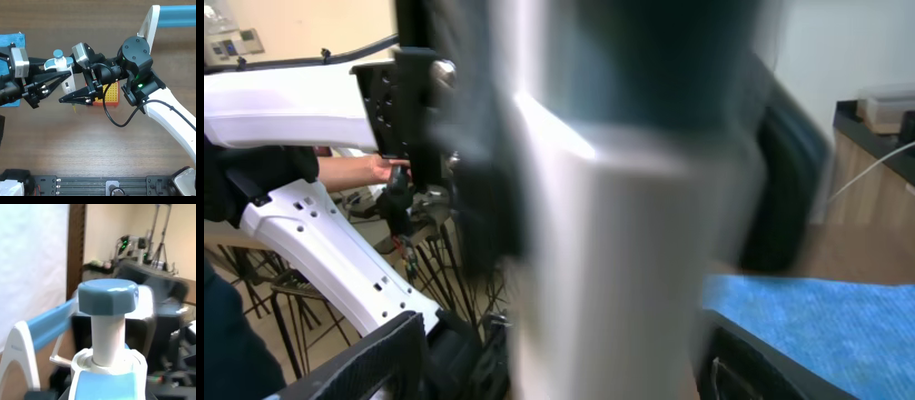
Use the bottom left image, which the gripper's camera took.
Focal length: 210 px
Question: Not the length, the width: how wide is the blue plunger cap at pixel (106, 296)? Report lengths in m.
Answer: 0.020 m

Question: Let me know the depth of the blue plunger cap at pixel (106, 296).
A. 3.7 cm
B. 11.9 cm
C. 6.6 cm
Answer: C. 6.6 cm

